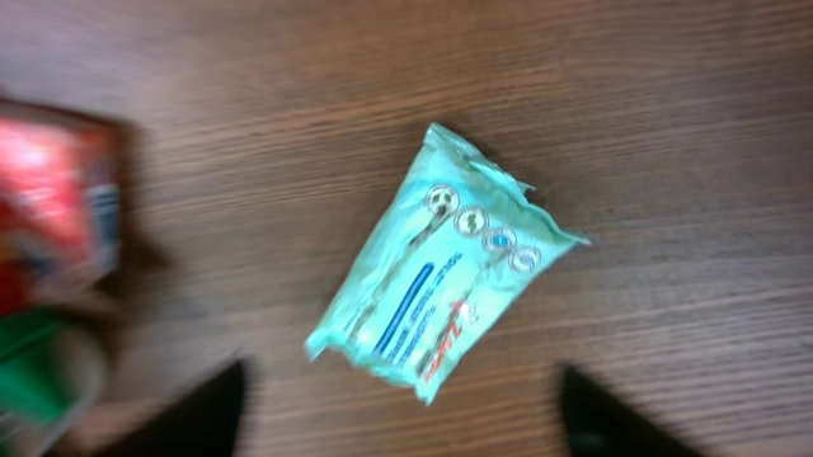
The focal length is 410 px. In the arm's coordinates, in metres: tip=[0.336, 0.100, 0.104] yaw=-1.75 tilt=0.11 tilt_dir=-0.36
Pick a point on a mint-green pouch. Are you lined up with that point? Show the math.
Mint-green pouch: at (461, 245)
Going straight down, the gripper lands at: (399, 250)
Offset right in the picture ≈ 0.025 m
Offset up in the picture ≈ 0.002 m
Picture right, in the arm's axes = (cos(yaw), sin(yaw)) = (cos(-1.75), sin(-1.75)) = (-0.178, -0.984)
Picture up, in the arm's axes = (-sin(yaw), cos(yaw)) = (0.984, -0.178)
Move = offset right × picture right + offset up × picture up = 0.025 × (-0.178, -0.984) + 0.002 × (0.984, -0.178) = (-0.002, -0.025) m
Target = tip + move = (0.336, 0.100) + (-0.002, -0.025) = (0.334, 0.075) m
Distance to move = √((-0.002)² + (-0.025)²) = 0.025 m
Lined up (within 0.02 m)? 0.025 ≥ 0.02, so no
